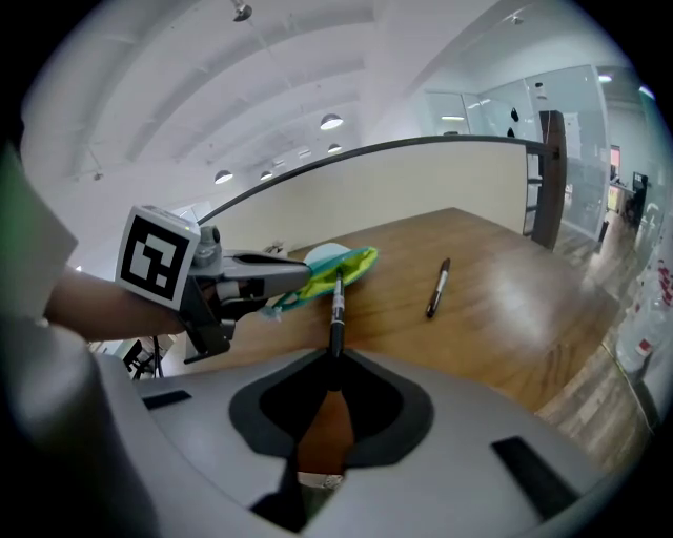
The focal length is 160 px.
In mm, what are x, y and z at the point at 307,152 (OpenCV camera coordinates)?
(-901, -3400, 3934)

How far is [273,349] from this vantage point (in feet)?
0.777

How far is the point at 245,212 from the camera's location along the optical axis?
54.1cm

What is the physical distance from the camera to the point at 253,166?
3.898 m

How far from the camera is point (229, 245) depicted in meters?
0.608

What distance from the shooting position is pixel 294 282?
6.95 inches

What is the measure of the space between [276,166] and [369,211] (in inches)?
197.82

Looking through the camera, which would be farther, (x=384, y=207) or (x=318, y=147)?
(x=318, y=147)

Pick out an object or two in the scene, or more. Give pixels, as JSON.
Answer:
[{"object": "held pen", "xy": [338, 306]}]

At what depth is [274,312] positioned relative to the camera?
0.194 meters

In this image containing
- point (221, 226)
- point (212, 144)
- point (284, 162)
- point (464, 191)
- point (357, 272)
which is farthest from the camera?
point (284, 162)

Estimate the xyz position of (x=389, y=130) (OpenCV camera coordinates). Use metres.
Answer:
(1.134, -3.115, 2.774)

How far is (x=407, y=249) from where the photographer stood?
1.205 ft

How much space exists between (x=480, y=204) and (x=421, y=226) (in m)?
0.369

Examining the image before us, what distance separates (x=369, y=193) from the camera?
514 millimetres

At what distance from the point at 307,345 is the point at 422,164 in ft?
2.081

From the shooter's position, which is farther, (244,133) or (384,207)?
(244,133)

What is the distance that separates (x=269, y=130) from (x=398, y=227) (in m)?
4.892
